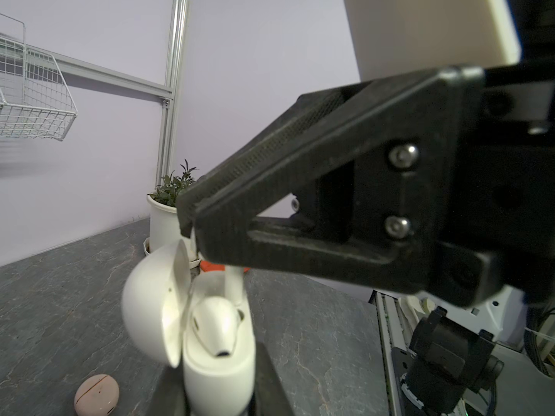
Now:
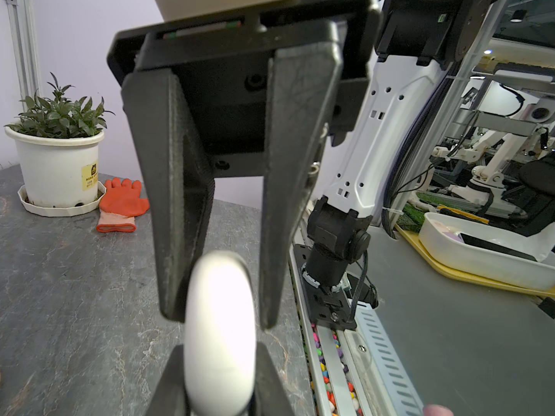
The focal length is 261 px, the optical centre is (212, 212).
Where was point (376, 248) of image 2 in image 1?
[513, 381]
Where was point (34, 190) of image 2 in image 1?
[155, 243]
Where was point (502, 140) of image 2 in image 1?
out of view
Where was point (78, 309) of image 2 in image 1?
hidden
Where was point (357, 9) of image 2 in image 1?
moved
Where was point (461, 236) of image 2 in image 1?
out of view
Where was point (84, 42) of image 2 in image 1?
[208, 132]
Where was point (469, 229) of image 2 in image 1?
out of view
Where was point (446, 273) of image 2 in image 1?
out of view
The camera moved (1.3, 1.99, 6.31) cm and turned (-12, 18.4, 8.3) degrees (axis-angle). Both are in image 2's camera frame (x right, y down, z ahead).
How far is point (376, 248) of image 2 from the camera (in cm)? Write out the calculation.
Match in image 1: (513, 381)
Lens distortion: small, but non-square pixels can throw off triangulation
Depth by eye ~ 61.6 cm
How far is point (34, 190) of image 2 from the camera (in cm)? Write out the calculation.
Match in image 1: (155, 243)
Lens distortion: small
With the camera's turn undone = (155, 243) rotated by (12, -18.4, -8.3) degrees = (60, 204)
Disparity in x = 60 - 34 = 26 px
Pixels from centre = 60 - 212 = -152 px
Depth = (focal length * move right - pixels from centre * move ahead) / disparity = (261 * 1.3 - (-152) * 6.31) / 26 = (339.3 - (-959.12)) / 26 = 1298.42 / 26 = 49.9 cm
